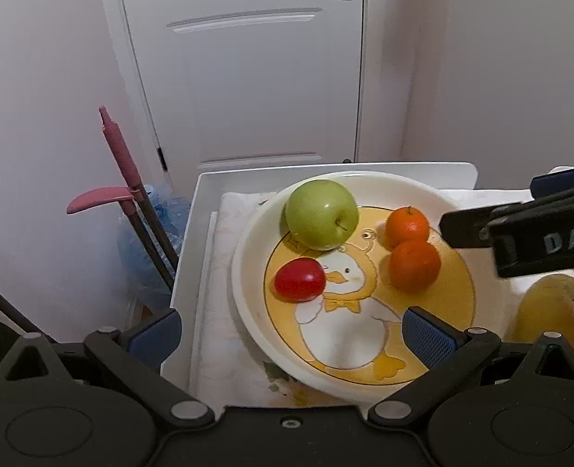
Q1. Depth order question: does the pink-handled broom at pixel 125,175 come after the yellow-brown pear at pixel 560,312 going away from the camera?
A1. yes

Q2. What distance separates the green apple at pixel 322,215 from the camera in cm? Say it as you would aloud.
A2. twenty-four centimetres

Q3. Does pixel 176,115 appear deeper in the image than pixel 102,409?
A3. yes

Q4. Range to pixel 352,345 in cm? Say it as you would aloud.
A4. twenty-two centimetres

Q5. In this picture, how far from the camera is the small red fruit at pixel 300,279 in cm? Say it as you would aloud.
A5. twenty-three centimetres

Q6. i need the depth for the white plate at pixel 249,245
Answer in cm. Say it as you would aloud.
A6. twenty-five centimetres

Q7. Which is nearer to the camera, would you say: pixel 312,76 or pixel 303,286?
A7. pixel 303,286

